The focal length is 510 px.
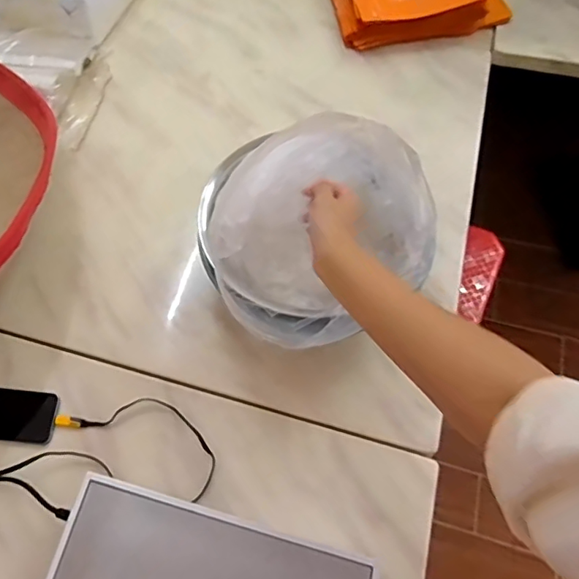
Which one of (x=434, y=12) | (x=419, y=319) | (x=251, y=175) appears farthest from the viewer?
(x=434, y=12)

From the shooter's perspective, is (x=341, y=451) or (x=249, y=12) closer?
(x=341, y=451)

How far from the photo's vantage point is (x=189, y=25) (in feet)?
3.479

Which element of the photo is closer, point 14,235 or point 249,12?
point 14,235

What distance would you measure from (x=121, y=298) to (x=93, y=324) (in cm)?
5.8

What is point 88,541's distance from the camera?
1.632 feet

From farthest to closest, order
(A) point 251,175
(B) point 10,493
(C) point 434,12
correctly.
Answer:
(C) point 434,12, (B) point 10,493, (A) point 251,175

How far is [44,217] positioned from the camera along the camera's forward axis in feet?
2.746

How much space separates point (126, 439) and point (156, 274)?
9.81 inches

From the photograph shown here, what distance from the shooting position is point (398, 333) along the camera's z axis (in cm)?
47.3

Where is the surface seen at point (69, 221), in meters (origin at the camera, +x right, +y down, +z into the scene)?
(-0.372, -0.114, 0.827)

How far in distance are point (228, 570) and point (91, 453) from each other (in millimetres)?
268

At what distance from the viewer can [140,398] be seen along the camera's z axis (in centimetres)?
70.5

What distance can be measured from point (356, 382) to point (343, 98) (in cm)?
54.1

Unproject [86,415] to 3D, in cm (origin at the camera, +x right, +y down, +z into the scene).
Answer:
(-28.3, 17.6, 68.8)

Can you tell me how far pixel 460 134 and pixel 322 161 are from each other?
37.5 centimetres

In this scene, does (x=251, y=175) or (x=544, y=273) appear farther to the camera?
(x=544, y=273)

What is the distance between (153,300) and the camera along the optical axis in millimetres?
764

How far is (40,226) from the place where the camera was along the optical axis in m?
0.824

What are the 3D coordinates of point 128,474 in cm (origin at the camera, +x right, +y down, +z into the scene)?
(-21.3, 24.4, 65.7)

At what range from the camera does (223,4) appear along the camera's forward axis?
1097mm

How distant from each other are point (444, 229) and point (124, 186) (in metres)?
0.527

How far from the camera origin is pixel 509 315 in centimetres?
157.1
